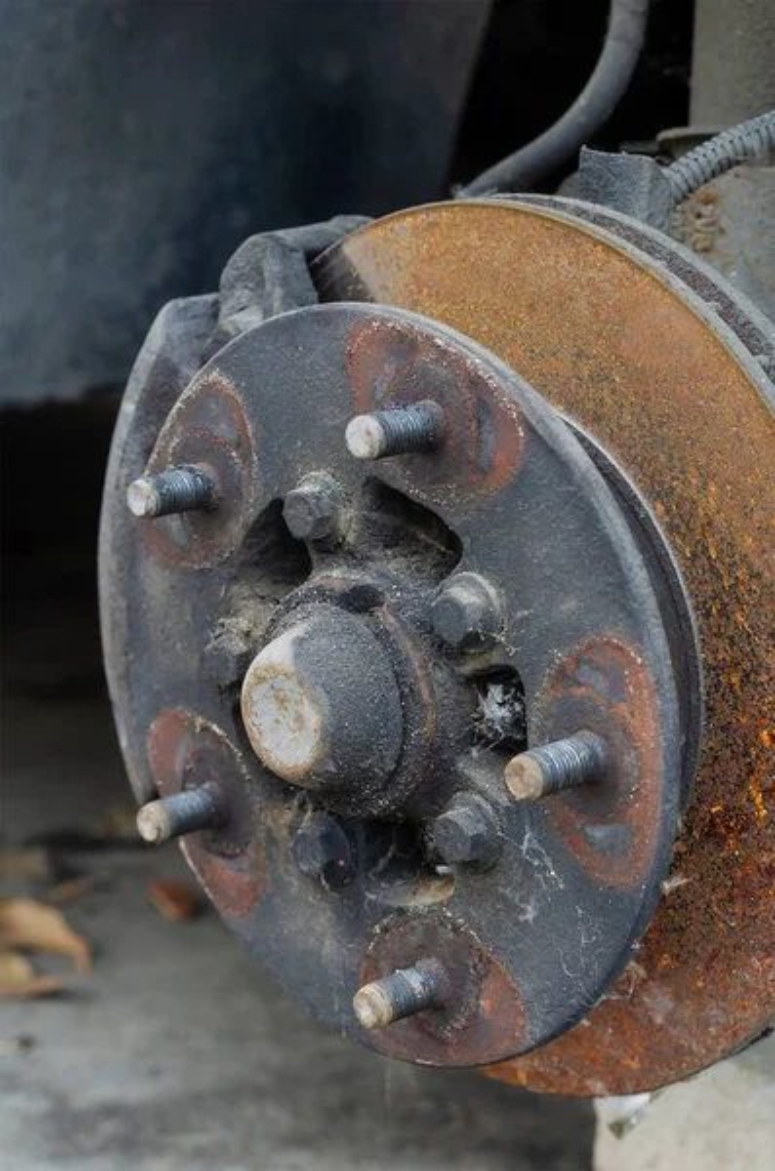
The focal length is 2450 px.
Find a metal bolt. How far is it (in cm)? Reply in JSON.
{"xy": [557, 766], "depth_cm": 49.9}
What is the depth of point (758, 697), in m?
0.538
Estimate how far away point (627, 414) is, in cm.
55.4
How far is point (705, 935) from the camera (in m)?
0.555
